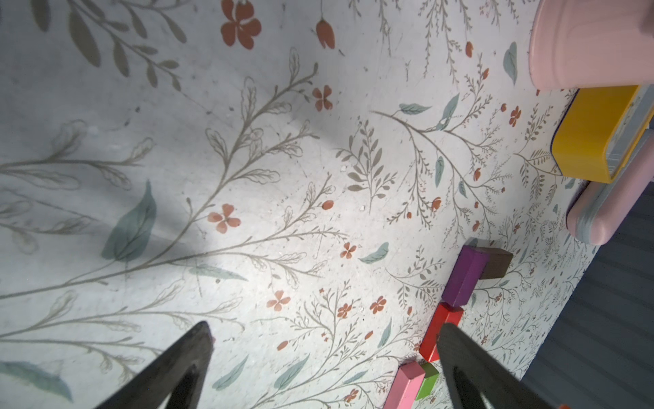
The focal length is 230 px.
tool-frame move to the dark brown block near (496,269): Right by 0.187 metres, down by 0.086 metres and forward by 0.133 metres.
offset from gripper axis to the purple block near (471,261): Right by 0.141 metres and down by 0.060 metres.
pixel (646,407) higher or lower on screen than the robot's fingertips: Lower.
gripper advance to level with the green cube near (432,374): 0.090 metres.
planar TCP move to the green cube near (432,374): Right by 0.122 metres and down by 0.193 metres.
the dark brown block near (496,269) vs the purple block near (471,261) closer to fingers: The purple block.
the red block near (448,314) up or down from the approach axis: Down.
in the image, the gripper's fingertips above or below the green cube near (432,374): Above.
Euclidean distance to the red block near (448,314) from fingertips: 0.196 metres.
